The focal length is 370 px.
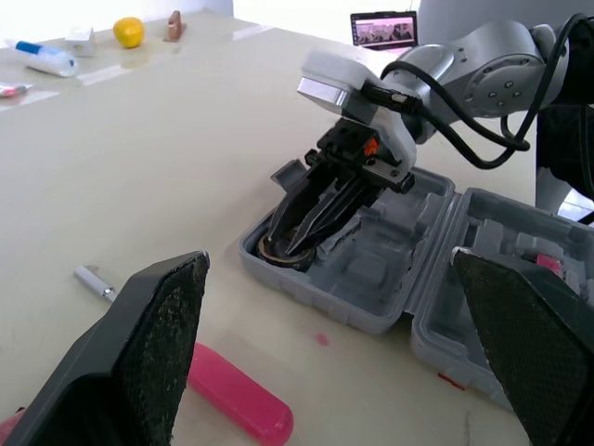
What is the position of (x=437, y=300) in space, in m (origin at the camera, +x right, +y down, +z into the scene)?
(0.087, 0.049, 0.230)

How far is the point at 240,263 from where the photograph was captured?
10.09 inches

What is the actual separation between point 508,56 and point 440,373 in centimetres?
20.8

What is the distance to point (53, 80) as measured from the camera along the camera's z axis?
19.77 inches

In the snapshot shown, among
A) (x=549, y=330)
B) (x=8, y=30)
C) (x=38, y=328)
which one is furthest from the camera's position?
(x=8, y=30)

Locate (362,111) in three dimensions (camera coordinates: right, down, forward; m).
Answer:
(0.039, -0.069, 0.225)

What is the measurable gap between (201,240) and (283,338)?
4.00 inches

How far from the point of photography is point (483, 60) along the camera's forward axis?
9.70 inches

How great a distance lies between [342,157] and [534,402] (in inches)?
7.52

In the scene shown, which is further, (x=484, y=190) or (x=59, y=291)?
(x=484, y=190)

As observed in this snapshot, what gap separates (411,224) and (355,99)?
126 mm

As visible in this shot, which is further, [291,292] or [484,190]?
[484,190]

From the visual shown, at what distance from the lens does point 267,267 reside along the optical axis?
238mm

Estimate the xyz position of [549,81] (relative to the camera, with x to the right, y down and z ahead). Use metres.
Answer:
(0.163, -0.093, 0.236)

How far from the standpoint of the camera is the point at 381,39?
40.61 inches

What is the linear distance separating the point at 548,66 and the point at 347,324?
8.23 inches

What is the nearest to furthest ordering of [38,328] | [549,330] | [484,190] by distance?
[549,330] < [38,328] < [484,190]

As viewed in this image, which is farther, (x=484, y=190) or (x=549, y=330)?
(x=484, y=190)

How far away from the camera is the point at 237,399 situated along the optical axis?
0.176 metres

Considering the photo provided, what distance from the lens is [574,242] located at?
0.980 ft

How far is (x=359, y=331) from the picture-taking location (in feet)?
0.731

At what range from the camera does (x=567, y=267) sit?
269 millimetres

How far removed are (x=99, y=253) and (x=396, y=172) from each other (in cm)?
21.4
